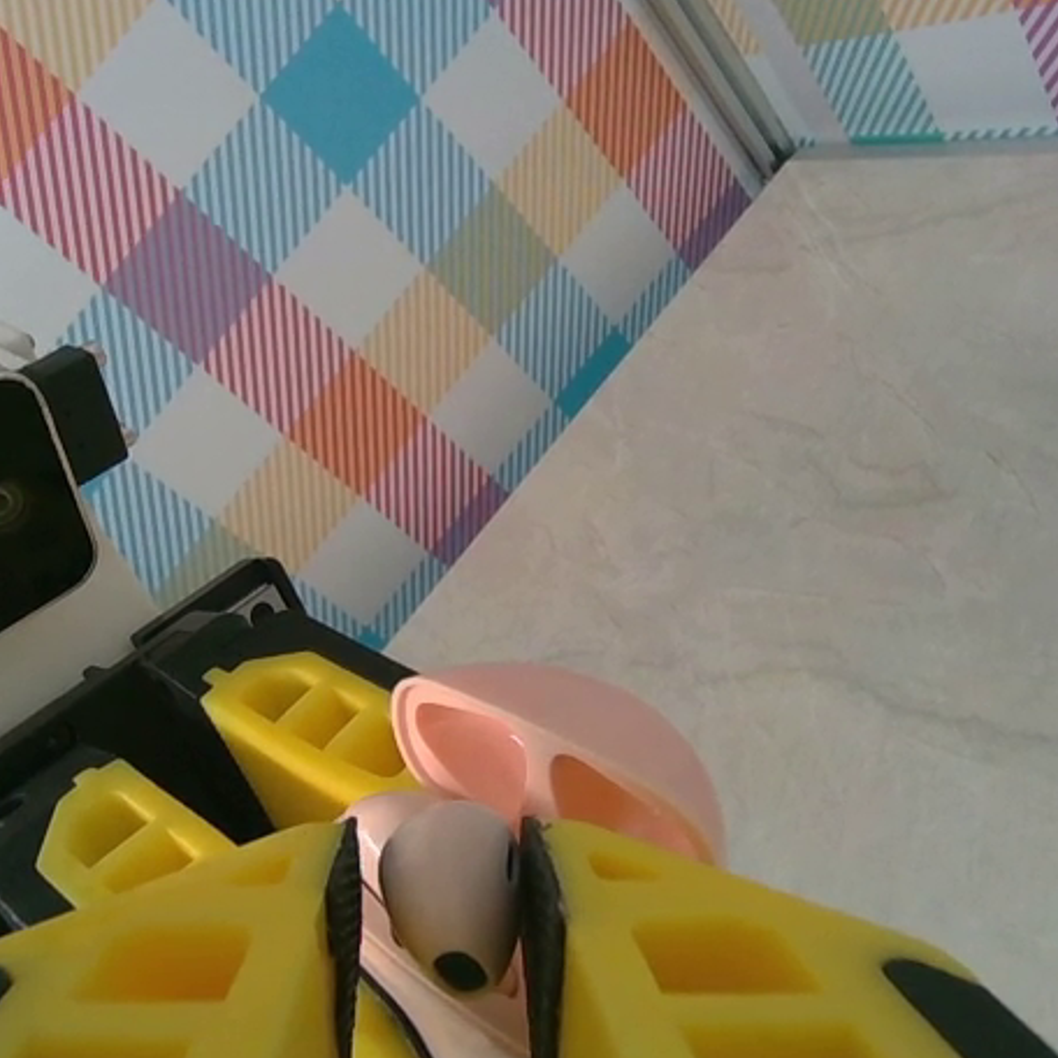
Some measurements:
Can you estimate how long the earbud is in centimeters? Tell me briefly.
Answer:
1.7 cm.
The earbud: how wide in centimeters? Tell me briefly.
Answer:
1.2 cm, roughly.
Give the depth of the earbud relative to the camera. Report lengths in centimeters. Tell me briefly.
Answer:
Roughly 8.0 cm.
